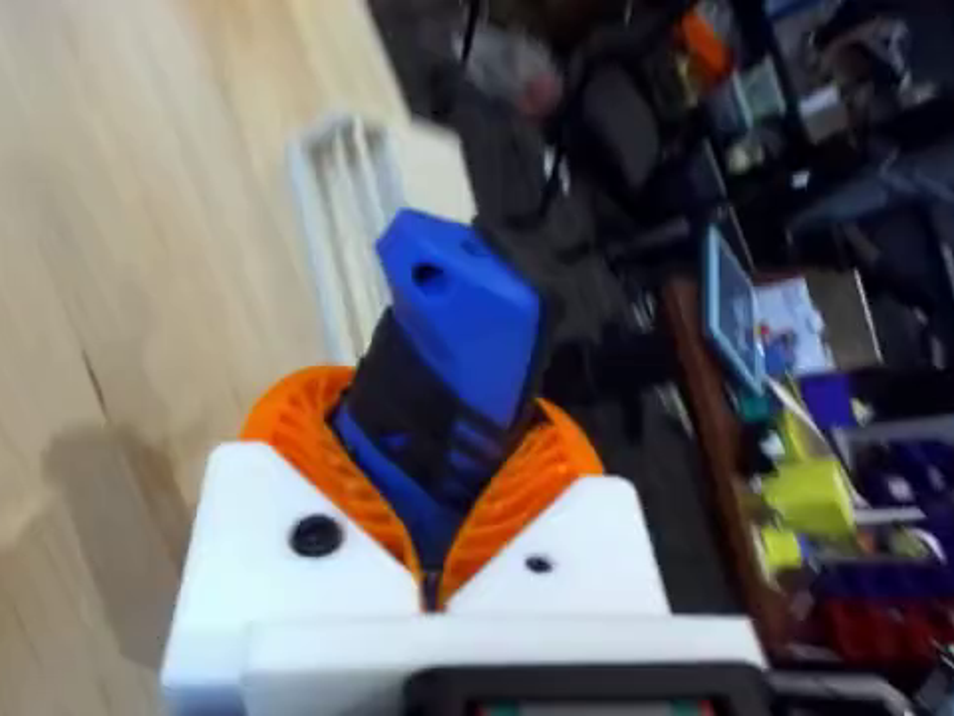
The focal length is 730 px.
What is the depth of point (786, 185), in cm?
334.6
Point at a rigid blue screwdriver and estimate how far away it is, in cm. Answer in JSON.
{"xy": [442, 388], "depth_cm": 16.2}
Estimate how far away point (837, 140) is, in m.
3.189
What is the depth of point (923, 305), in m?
3.121
